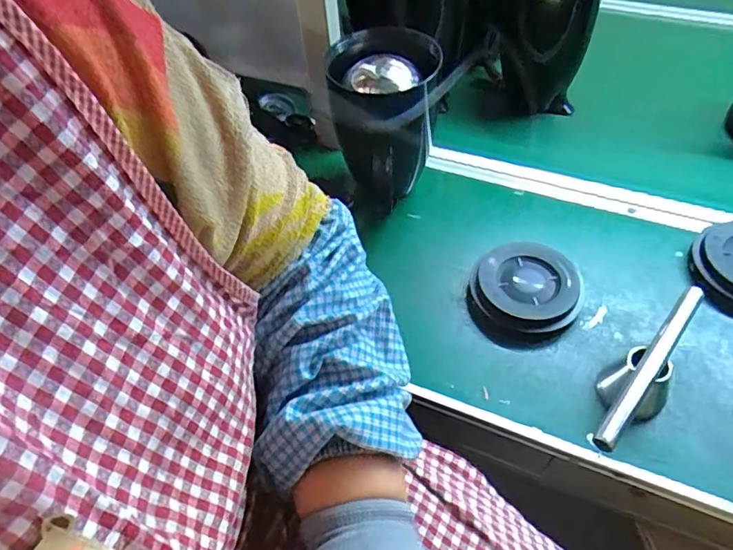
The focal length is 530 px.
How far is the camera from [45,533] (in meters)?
0.176

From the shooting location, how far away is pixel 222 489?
0.263 meters

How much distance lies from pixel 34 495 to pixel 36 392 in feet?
0.129

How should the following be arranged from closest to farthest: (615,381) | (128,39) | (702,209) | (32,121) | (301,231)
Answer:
(32,121), (128,39), (301,231), (615,381), (702,209)

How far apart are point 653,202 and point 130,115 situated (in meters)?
0.654

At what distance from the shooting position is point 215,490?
0.258 m

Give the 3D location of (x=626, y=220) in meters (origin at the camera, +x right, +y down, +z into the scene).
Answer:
(0.325, -0.069, 0.662)

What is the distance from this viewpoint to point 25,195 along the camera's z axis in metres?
0.194

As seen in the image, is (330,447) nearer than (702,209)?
Yes

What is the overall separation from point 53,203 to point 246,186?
107mm

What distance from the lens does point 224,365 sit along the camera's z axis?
0.271m

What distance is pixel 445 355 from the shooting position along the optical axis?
1.827ft

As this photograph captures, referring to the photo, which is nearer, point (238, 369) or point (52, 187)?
point (52, 187)

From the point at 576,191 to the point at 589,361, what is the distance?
252 millimetres

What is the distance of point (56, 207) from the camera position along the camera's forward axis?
202 millimetres

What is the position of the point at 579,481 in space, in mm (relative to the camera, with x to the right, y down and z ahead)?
(238, 231, 592)

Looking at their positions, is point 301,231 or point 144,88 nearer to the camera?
point 144,88

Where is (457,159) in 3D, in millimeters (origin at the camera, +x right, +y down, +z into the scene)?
(129, -163, 751)

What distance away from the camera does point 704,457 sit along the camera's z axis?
48.5 cm

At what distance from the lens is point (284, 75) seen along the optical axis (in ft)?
2.540

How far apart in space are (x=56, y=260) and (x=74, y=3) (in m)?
0.101

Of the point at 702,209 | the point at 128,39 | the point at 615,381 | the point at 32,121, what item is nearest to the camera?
the point at 32,121

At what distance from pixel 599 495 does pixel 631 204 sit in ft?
1.173
